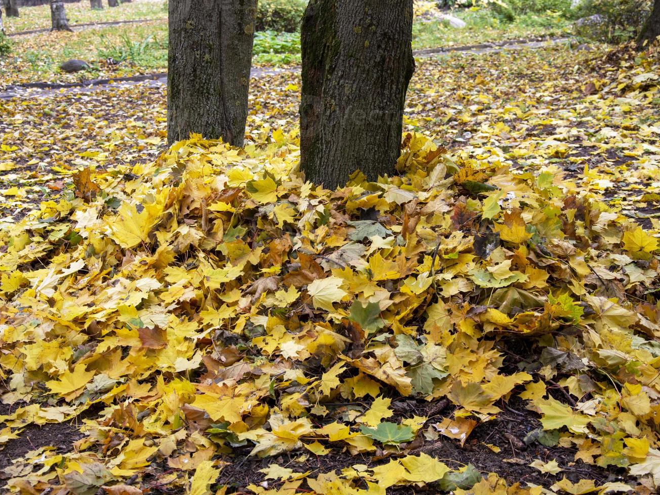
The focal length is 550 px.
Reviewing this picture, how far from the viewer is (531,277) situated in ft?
7.75

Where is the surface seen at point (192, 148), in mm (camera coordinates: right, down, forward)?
(-1042, -753, 4183)

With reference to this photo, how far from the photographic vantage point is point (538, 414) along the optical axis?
2.02 m

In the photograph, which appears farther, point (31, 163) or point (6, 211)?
point (31, 163)

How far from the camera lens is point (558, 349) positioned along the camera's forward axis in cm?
220

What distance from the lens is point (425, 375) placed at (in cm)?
212

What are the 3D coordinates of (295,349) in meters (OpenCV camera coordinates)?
(-0.14, 0.41, 2.24)

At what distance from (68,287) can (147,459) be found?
1.36 meters

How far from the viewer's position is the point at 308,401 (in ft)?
6.75

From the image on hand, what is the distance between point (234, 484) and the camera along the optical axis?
1.75m

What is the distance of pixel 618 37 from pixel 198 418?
10112 mm

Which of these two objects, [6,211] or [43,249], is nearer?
[43,249]

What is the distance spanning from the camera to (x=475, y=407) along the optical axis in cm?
198

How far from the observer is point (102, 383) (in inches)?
88.9

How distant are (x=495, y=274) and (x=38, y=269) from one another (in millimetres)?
2644

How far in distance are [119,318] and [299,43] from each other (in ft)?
44.3

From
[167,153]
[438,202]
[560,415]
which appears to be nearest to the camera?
[560,415]

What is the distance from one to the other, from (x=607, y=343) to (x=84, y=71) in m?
12.3

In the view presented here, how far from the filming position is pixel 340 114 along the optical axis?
3.04m

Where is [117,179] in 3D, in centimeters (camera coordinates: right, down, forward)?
(-149, -48, 388)

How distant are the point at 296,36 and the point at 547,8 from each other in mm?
9418

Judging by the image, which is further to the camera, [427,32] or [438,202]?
[427,32]

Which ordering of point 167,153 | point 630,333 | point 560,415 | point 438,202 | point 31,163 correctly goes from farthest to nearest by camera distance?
1. point 31,163
2. point 167,153
3. point 438,202
4. point 630,333
5. point 560,415
